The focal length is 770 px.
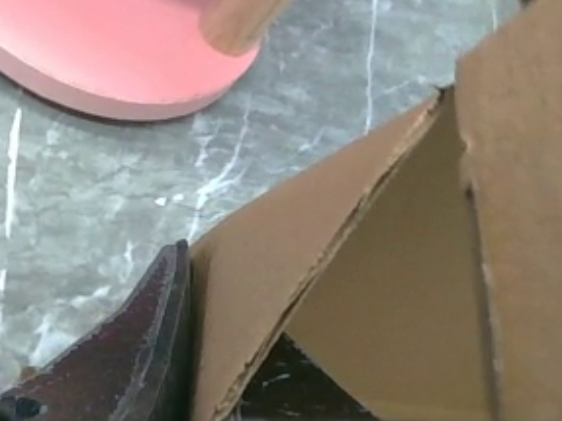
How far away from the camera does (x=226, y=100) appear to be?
406 mm

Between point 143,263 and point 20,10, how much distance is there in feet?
0.403

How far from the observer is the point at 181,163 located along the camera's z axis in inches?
14.63

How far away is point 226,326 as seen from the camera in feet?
0.346

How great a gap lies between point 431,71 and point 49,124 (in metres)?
0.280

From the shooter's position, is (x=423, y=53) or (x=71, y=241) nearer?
(x=71, y=241)

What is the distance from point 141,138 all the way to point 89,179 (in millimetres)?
38

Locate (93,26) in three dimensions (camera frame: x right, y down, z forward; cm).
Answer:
(-8.6, -8.4, 34.2)

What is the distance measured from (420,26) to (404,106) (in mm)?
84

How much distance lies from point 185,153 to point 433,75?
8.63 inches

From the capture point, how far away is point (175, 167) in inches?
14.50

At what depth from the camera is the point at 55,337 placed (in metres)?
0.300

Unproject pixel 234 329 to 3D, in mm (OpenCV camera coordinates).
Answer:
(-6, 16, 102)

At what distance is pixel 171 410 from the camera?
86 millimetres

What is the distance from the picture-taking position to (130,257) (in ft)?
1.095

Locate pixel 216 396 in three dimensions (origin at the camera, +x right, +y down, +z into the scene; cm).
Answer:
(-0.7, 2.1, 8.6)

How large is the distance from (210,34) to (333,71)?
11.5 centimetres

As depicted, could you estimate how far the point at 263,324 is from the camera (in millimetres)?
95

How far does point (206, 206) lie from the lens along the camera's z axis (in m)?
0.368
